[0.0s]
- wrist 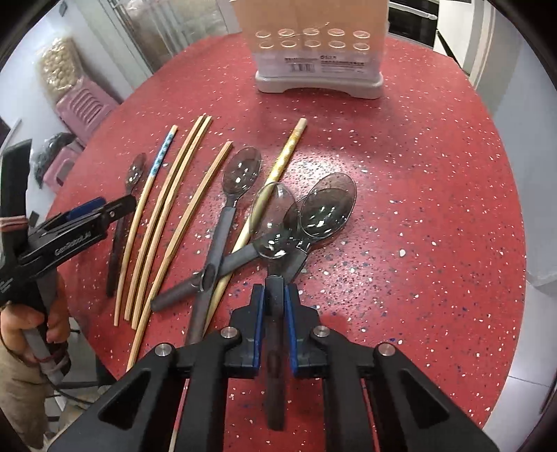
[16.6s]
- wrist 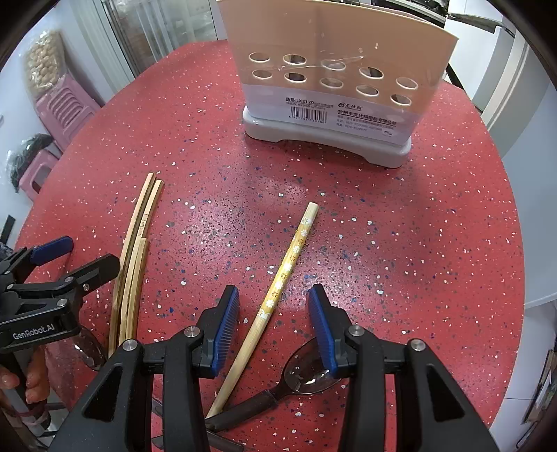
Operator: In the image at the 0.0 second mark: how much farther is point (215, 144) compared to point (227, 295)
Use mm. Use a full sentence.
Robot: Relative to the camera, point (215, 144) is deeper than point (227, 295) by 57 millimeters.
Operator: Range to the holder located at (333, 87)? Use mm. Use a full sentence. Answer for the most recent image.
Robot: From where the picture was taken, the holder located at (333, 87) is about 110 millimeters away.
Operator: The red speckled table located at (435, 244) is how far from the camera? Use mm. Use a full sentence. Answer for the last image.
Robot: The estimated depth of the red speckled table located at (435, 244) from the camera is 131 millimeters.
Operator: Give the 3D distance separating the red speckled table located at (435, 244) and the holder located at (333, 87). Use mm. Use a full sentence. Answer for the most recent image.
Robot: The actual distance between the red speckled table located at (435, 244) and the holder located at (333, 87) is close to 135 millimeters.
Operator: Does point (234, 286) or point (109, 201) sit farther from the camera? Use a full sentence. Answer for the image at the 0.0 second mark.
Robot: Of the two, point (234, 286) and point (109, 201), the farther is point (109, 201).
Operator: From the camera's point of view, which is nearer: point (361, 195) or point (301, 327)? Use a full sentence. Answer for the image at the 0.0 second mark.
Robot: Point (361, 195) and point (301, 327) differ in depth, and the closer of them is point (301, 327).
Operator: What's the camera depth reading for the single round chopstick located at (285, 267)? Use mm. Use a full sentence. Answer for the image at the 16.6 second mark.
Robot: The distance between the lens and the single round chopstick located at (285, 267) is 127 millimeters.
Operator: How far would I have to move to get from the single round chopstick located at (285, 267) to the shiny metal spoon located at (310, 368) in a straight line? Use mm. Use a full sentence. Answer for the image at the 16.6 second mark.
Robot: From the single round chopstick located at (285, 267) to the shiny metal spoon located at (310, 368) it is 61 millimeters.
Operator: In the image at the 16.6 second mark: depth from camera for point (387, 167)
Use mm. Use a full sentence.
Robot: The estimated depth of point (387, 167) from the camera is 160 millimeters.
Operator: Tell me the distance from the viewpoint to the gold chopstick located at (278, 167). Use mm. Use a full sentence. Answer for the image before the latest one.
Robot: Relative to the camera, the gold chopstick located at (278, 167) sits at a depth of 163 millimeters.
